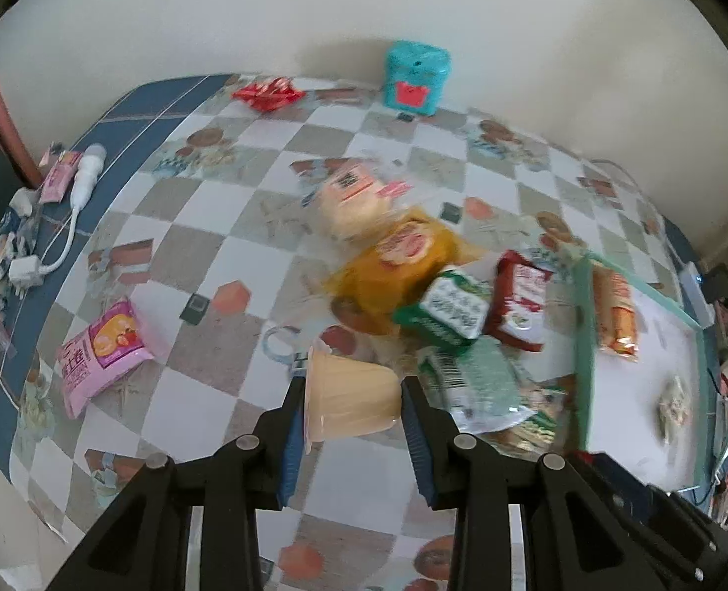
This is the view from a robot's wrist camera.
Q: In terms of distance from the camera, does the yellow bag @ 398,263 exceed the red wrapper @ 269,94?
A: No
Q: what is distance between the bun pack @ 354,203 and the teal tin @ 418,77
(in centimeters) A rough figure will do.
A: Approximately 23 centimeters
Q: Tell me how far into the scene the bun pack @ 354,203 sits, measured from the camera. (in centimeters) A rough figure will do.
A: Approximately 21 centimeters
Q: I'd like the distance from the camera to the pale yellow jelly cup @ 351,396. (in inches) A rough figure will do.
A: Approximately 4 inches
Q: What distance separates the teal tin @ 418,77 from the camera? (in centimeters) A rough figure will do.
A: Approximately 30 centimeters
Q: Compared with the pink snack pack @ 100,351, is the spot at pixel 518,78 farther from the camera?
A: Yes
